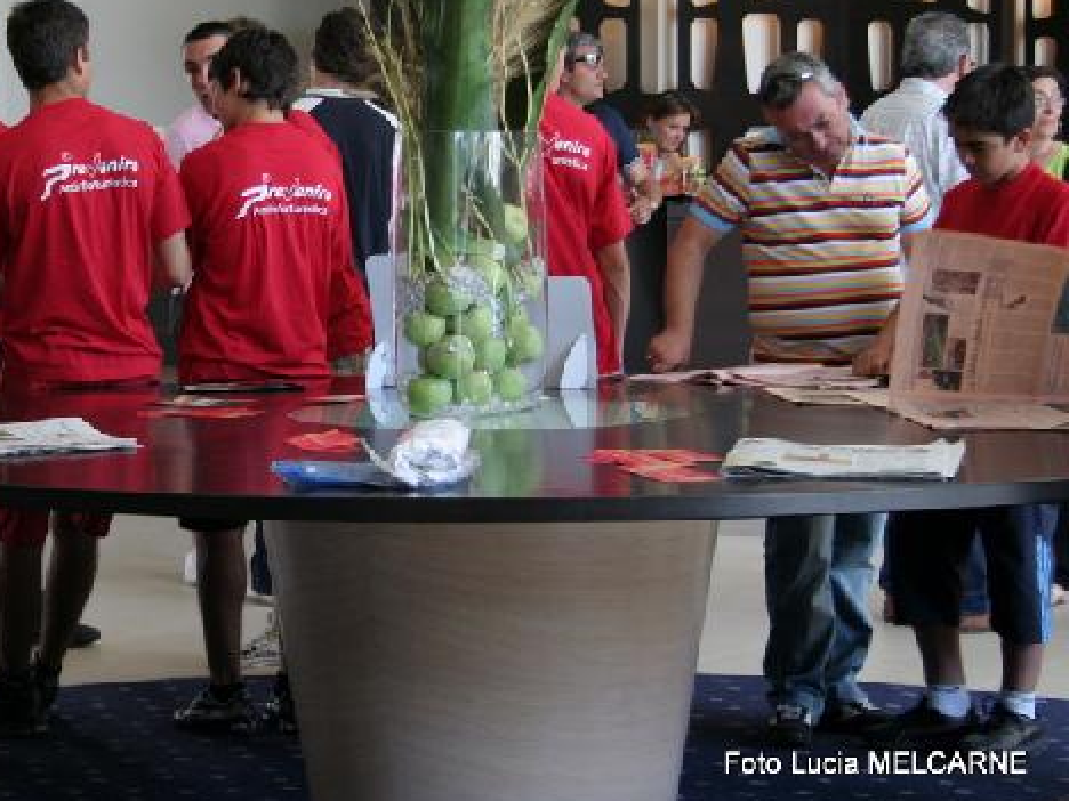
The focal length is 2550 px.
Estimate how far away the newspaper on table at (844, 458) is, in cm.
350.6
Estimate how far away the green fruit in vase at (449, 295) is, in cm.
413.3
